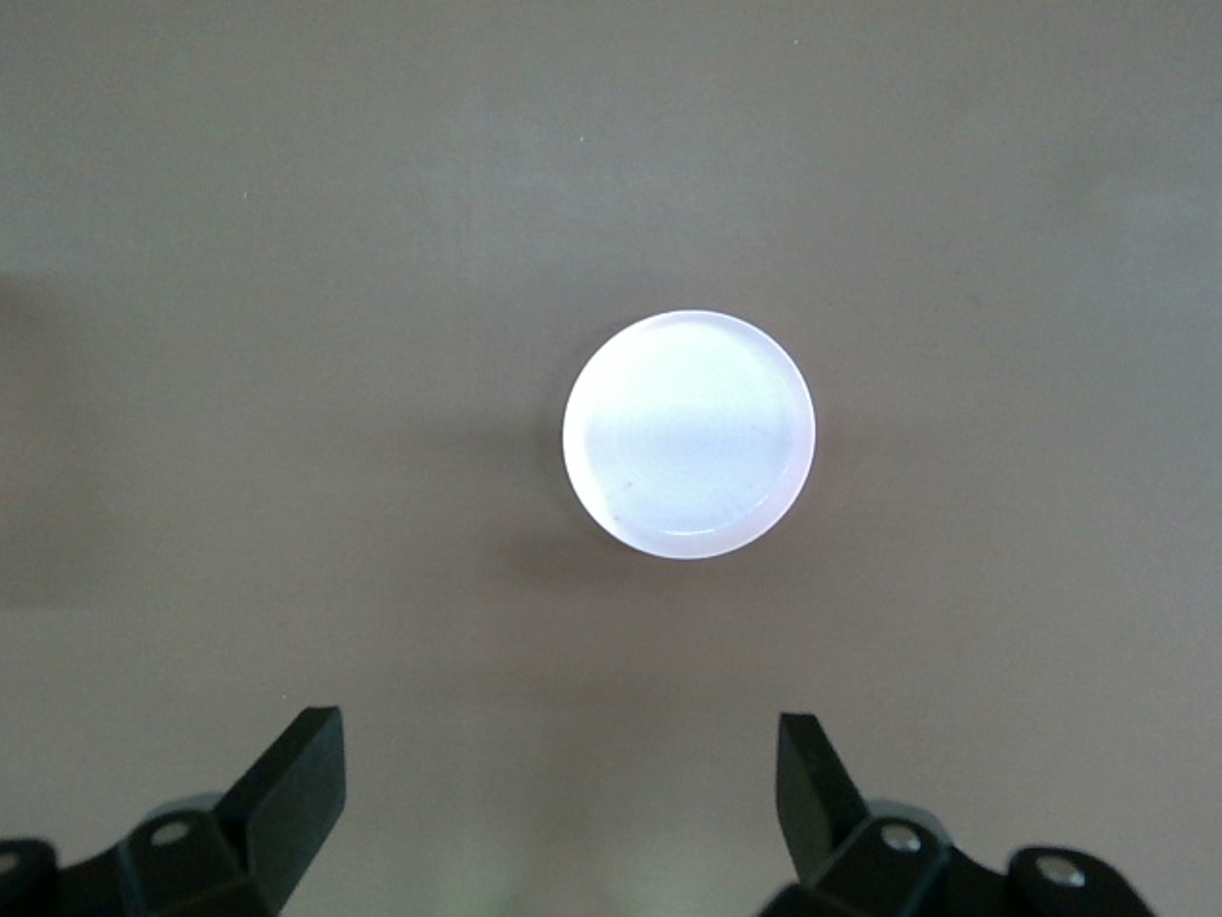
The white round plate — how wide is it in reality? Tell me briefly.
About 7.3 inches.

